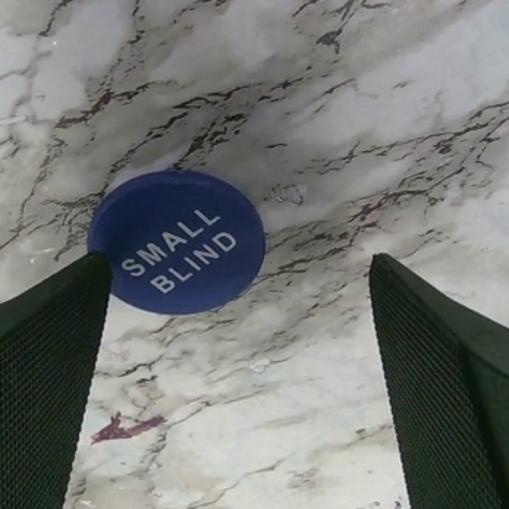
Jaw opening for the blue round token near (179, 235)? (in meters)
0.047 meters.

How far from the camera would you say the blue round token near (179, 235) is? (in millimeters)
152 millimeters.

